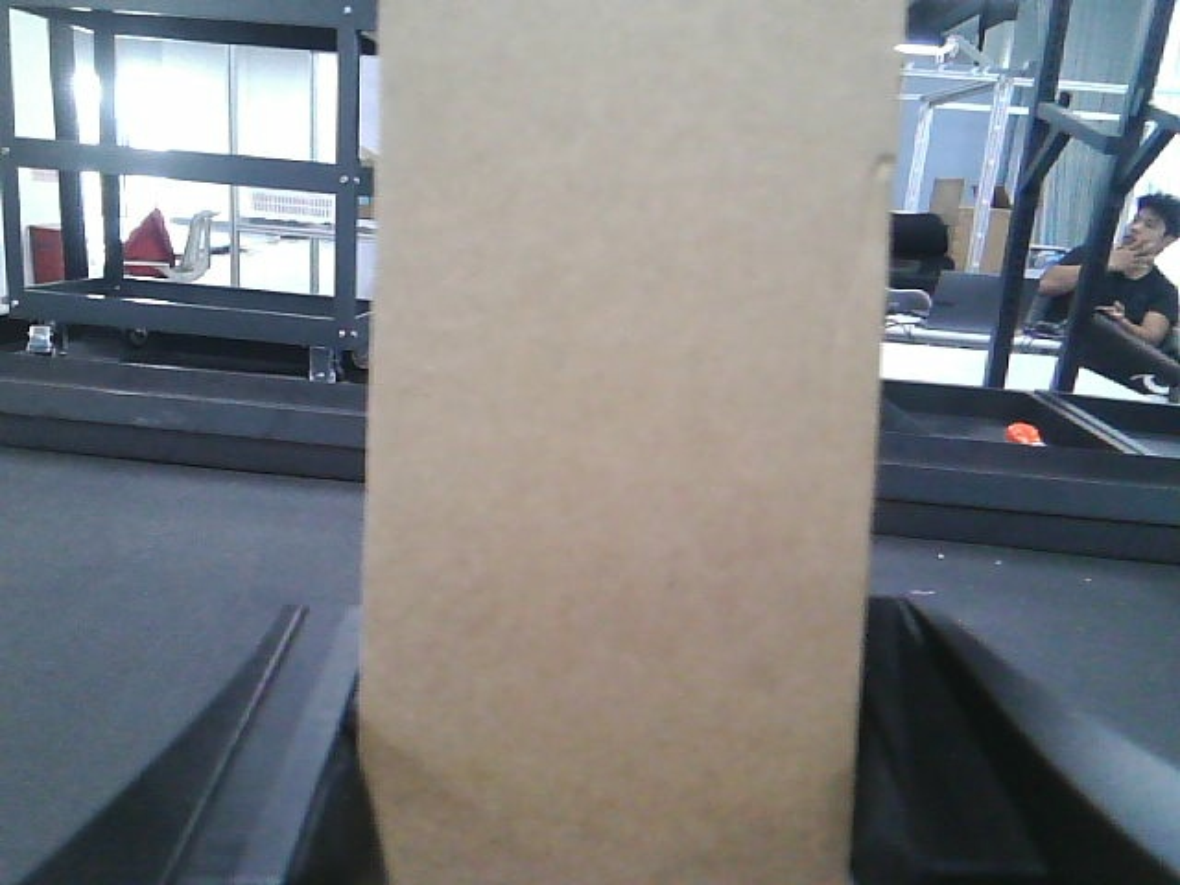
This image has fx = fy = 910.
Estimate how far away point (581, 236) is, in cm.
9.1
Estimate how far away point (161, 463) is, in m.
1.06
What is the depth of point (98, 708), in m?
0.59
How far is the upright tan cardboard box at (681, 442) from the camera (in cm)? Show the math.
Physical size ≈ 5.1 cm
Opposite edges: (368, 433), (875, 449)
Size in the image = √((875 - 368)² + (449 - 433)²) = 507 px
Depth = focal length · physical size / size in the image = 910 · 5.1 / 507 = 9.2 cm
